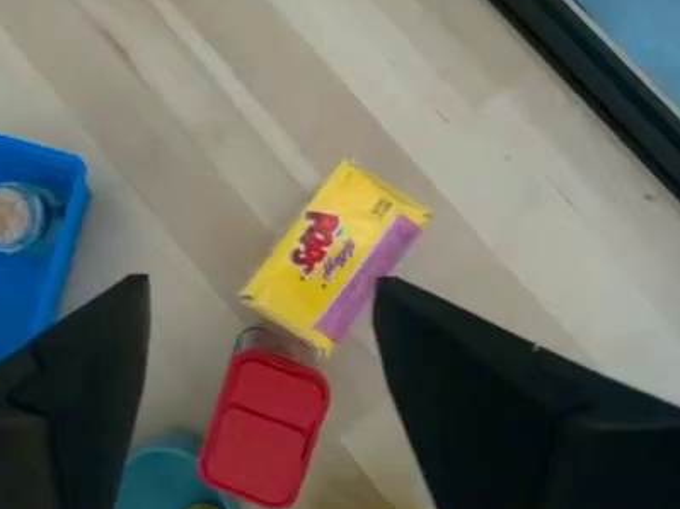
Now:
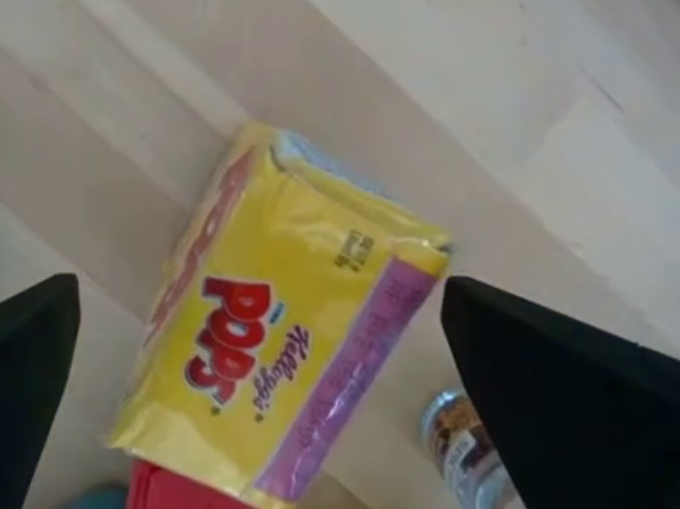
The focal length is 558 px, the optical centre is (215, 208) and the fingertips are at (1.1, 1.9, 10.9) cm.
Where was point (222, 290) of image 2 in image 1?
[315, 217]
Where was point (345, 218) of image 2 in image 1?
[378, 192]
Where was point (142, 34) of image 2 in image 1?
[263, 121]
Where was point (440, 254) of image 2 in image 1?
[424, 218]
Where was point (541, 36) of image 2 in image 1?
[520, 155]
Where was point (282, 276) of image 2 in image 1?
[345, 213]
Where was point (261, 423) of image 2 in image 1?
[324, 288]
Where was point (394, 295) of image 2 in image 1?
[399, 232]
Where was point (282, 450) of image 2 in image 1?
[333, 305]
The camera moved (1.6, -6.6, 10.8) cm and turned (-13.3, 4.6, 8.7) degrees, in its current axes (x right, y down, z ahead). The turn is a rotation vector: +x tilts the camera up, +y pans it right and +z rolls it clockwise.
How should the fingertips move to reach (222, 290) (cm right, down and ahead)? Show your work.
In image 1: (315, 217)
Lens distortion: small
Without the rotation = (315, 217) rotated by (13.3, -4.6, -8.7) degrees = (262, 74)
Disparity in y = 74 - 290 = -216 px
Pixels from centre = 74 - 208 = -134 px
Depth = (focal length × move down - pixels from centre × move ahead) / disparity = (558 × (-6.6) - (-134) × 10.8) / (-216) = (-3682.8 - (-1447.2)) / (-216) = -2235.6 / (-216) = 10.3 cm
Right of the camera = (x - centre x) × depth / focal length = (222 - 215) × 10.3 / 558 = 0.1 cm
Down from the camera = (y - centre y) × depth / focal length = (290 - 208) × 10.3 / 558 = 1.5 cm
Offset = (right, down, depth) - fingertips = (0.1, 1.5, 10.3) - (1.1, 1.9, 10.9) = (-1.0, -0.4, -0.6) cm
Between the fingers? yes
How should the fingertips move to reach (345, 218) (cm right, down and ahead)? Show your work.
In image 1: (378, 192)
Lens distortion: small
Without the rotation = (378, 192) rotated by (13.3, -4.6, -8.7) degrees = (321, 39)
Disparity in y = 39 - 218 = -179 px
Pixels from centre = 39 - 208 = -169 px
Depth = (focal length × move down - pixels from centre × move ahead) / disparity = (558 × (-6.6) - (-169) × 10.8) / (-179) = (-3682.8 - (-1825.2)) / (-179) = -1857.6 / (-179) = 10.4 cm
Right of the camera = (x - centre x) × depth / focal length = (345 - 215) × 10.4 / 558 = 2.4 cm
Down from the camera = (y - centre y) × depth / focal length = (218 - 208) × 10.4 / 558 = 0.2 cm
Offset = (right, down, depth) - fingertips = (2.4, 0.2, 10.4) - (1.1, 1.9, 10.9) = (1.3, -1.7, -0.5) cm
Between the fingers? maybe
